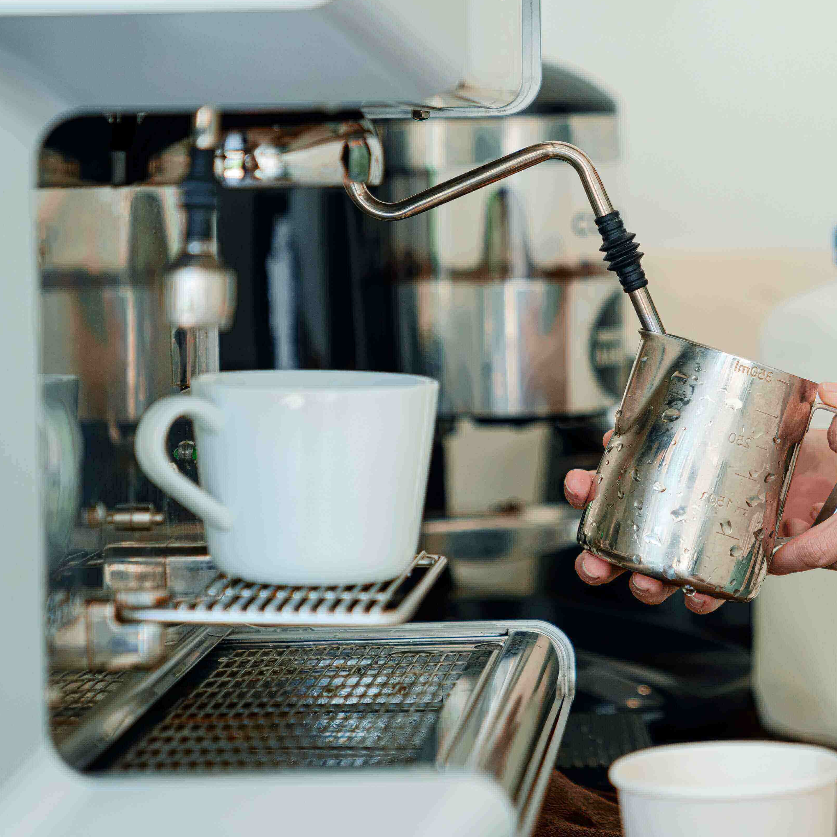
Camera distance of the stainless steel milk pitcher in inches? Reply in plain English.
30.1 inches, roughly.

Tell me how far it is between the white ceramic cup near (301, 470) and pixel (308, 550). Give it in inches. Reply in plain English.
Just about 1.2 inches.

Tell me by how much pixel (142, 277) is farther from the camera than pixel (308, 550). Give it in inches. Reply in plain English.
It's 3.9 inches deeper.

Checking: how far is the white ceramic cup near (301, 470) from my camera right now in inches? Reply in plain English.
Estimated at 26.1 inches.

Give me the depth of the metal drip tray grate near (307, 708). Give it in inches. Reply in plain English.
The metal drip tray grate near (307, 708) sits about 28.2 inches away.

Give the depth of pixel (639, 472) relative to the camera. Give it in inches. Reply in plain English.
Its depth is about 30.5 inches.

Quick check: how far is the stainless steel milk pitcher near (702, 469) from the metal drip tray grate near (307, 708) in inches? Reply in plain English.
About 7.5 inches apart.

